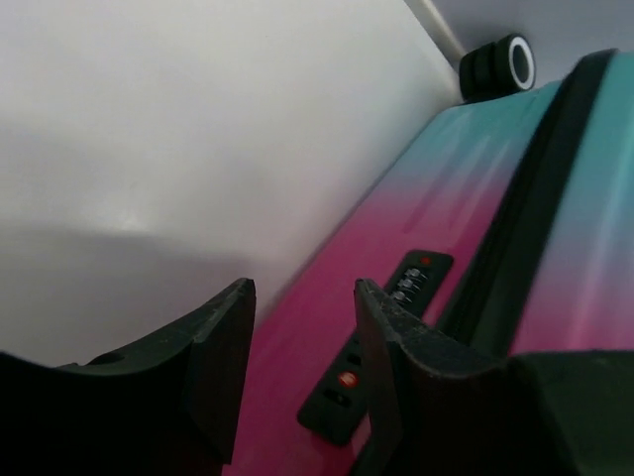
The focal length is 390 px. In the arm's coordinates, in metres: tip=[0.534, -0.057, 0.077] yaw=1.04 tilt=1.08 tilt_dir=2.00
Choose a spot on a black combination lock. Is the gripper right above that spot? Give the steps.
Black combination lock: at (416, 276)
Spot straight below the gripper: (215, 268)
Error right in the picture ≈ 0.058 m
Error up in the picture ≈ -0.003 m
Picture right, in the arm's axes = (cos(yaw), sin(yaw)) = (cos(1.04), sin(1.04)) = (0.506, 0.862)
Picture up, in the arm's axes = (-sin(yaw), cos(yaw)) = (-0.862, 0.506)
Move = error right × picture right + error up × picture up = 0.058 × (0.506, 0.862) + (-0.003) × (-0.862, 0.506) = (0.032, 0.048) m
Target = tip + move = (0.534, -0.057) + (0.032, 0.048) = (0.566, -0.009) m
Length of the move = √(0.032² + 0.048²) = 0.058 m
Lined up (within 0.02 m)? 0.058 ≥ 0.02, so no
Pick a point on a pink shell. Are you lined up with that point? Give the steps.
Pink shell: at (297, 396)
Spot straight below the gripper: (215, 268)
Error right in the picture ≈ 0.004 m
Error up in the picture ≈ -0.050 m
Picture right, in the arm's axes = (cos(yaw), sin(yaw)) = (cos(1.04), sin(1.04)) = (0.506, 0.862)
Picture up, in the arm's axes = (-sin(yaw), cos(yaw)) = (-0.862, 0.506)
Move = error right × picture right + error up × picture up = 0.004 × (0.506, 0.862) + (-0.050) × (-0.862, 0.506) = (0.045, -0.022) m
Target = tip + move = (0.534, -0.057) + (0.045, -0.022) = (0.579, -0.079) m
Length of the move = √(0.045² + (-0.022)²) = 0.050 m
Lined up (within 0.02 m)? 0.050 ≥ 0.02, so no
